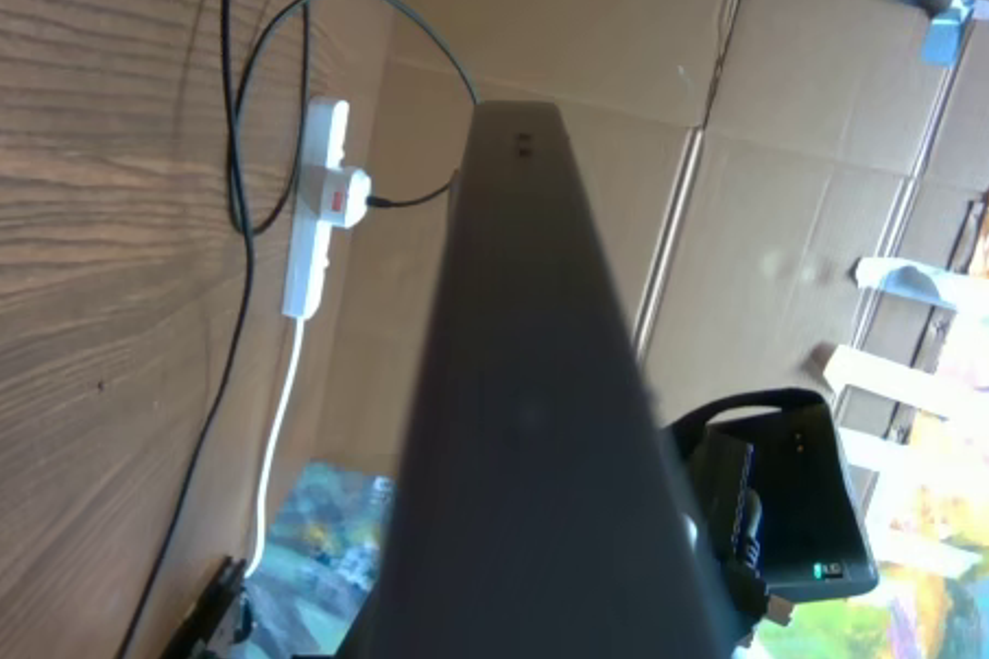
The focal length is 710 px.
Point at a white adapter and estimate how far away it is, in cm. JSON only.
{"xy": [335, 188], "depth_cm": 62.2}
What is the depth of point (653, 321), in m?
1.029
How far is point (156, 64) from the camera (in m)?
0.327
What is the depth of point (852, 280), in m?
1.005
